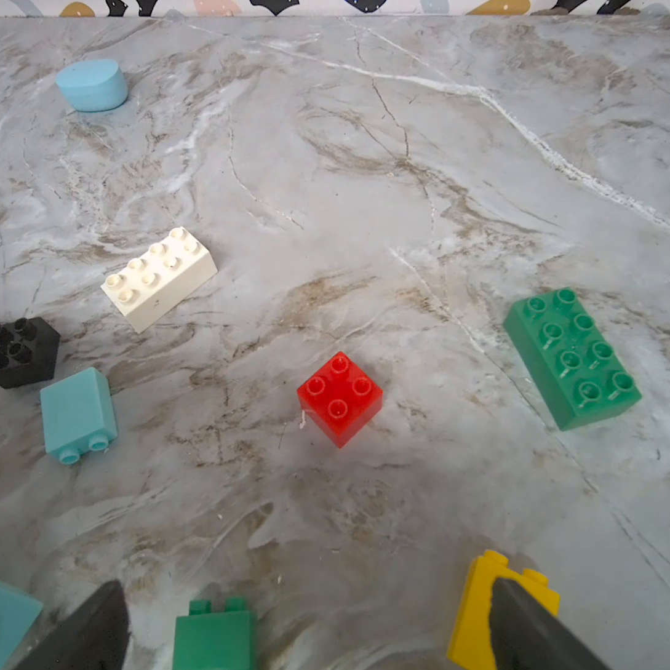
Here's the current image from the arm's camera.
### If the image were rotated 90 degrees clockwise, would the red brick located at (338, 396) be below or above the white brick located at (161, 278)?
below

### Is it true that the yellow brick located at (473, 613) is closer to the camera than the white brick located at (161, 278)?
yes

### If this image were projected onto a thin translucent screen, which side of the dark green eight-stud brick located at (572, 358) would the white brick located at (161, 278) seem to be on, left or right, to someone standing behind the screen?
right

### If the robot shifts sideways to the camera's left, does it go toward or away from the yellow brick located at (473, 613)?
away from

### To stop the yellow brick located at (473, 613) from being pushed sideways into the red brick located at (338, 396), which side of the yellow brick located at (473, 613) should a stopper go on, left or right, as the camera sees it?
left

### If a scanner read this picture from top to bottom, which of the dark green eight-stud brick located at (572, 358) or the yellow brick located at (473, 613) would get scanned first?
the dark green eight-stud brick

